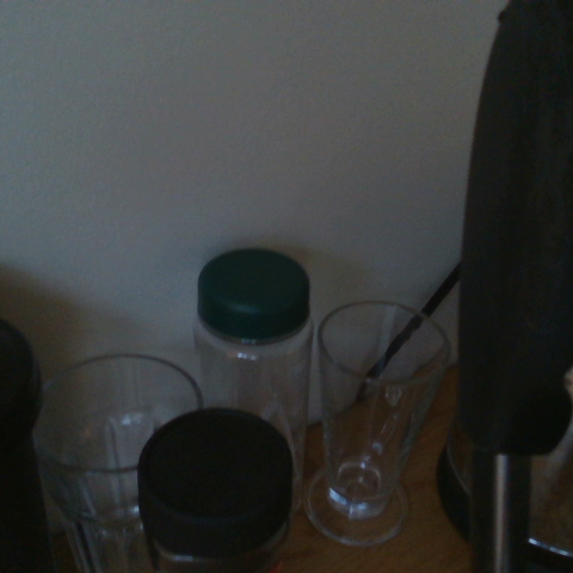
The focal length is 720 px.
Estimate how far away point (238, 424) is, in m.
0.33
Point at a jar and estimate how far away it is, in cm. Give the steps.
Position in the image: (216, 466)
Edge pixels: (139, 490), (290, 490)
Apparent span = 290 - 139 = 151 px
Physical span ~ 6.3 cm
Depth = focal length * physical span / apparent span = 720 * 6.3 / 151 = 30.0 cm
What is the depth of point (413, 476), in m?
0.54
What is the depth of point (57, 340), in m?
0.40
